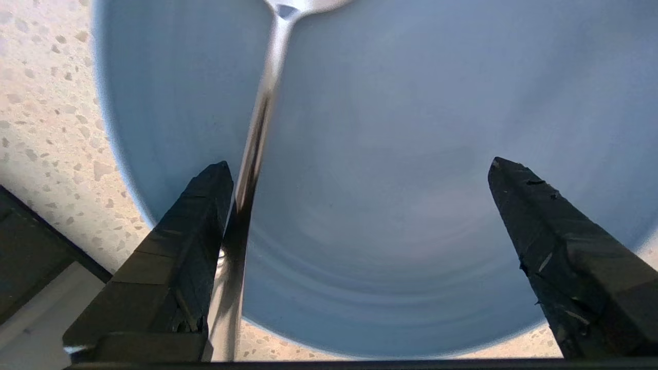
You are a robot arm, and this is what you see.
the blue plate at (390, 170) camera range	146 mm.
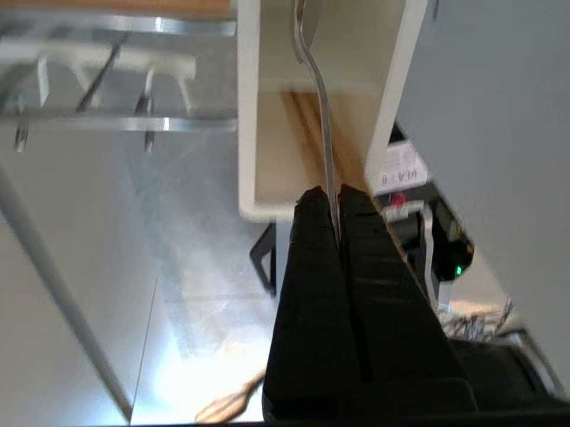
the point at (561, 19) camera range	184 mm.
